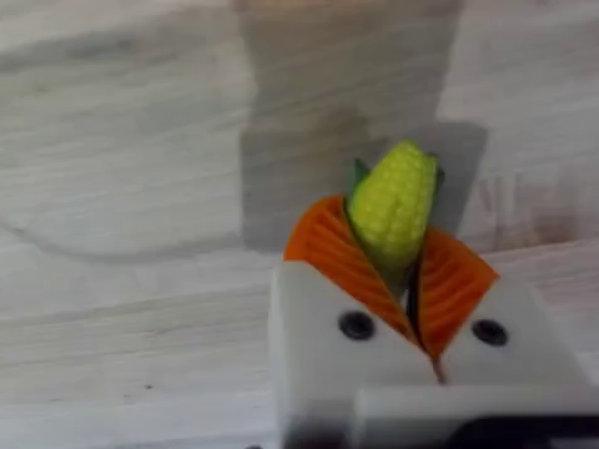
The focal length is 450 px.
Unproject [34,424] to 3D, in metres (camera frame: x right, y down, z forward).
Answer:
(-0.177, 0.134, 0.288)

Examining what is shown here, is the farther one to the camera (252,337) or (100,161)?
(252,337)

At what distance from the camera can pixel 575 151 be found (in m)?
0.219

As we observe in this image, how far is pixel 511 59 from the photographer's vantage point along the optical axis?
196 millimetres

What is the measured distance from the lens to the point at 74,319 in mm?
250

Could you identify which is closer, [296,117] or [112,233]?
[296,117]

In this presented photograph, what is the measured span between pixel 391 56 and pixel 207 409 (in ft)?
0.770

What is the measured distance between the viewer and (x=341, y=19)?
7.22 inches

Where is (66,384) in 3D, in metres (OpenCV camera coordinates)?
(-0.146, 0.101, 0.274)

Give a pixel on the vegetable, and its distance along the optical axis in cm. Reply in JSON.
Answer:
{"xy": [393, 208], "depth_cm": 18.1}

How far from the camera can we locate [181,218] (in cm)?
22.3

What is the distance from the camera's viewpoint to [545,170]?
222 millimetres

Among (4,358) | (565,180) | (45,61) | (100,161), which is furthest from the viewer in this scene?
(4,358)

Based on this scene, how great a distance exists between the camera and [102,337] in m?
0.257

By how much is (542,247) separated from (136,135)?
20.8 cm

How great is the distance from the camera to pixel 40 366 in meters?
0.265

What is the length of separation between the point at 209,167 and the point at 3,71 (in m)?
0.095

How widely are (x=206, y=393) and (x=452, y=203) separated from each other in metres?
0.186
